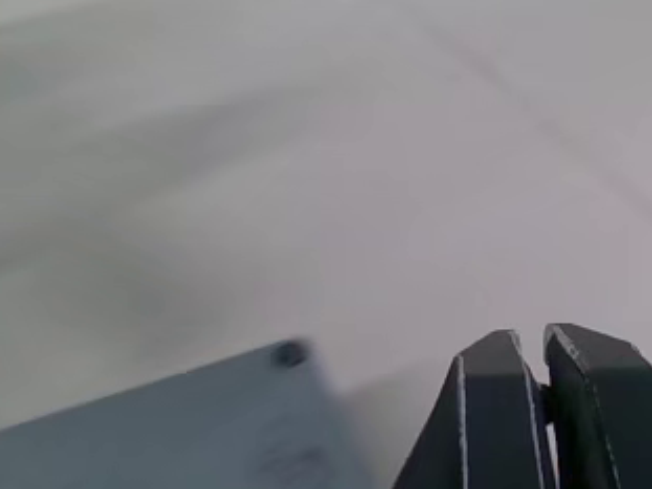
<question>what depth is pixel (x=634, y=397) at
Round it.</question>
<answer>Roughly 3 in</answer>
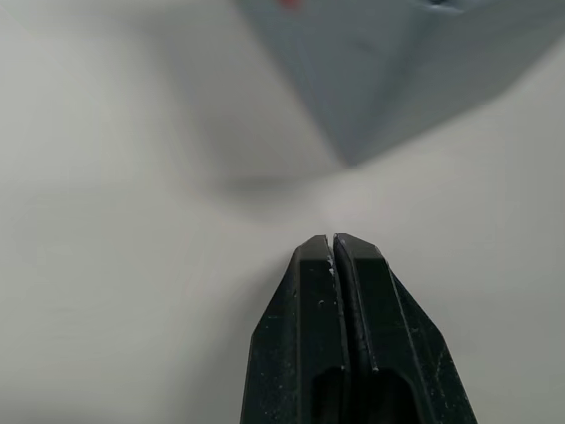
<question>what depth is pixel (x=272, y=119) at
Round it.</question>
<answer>Roughly 4 in</answer>
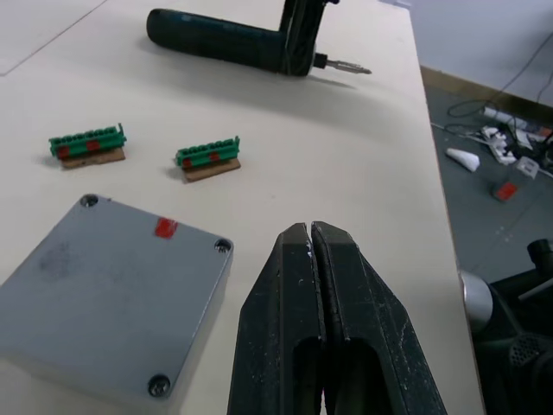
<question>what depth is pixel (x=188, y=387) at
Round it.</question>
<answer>Roughly 6 in</answer>
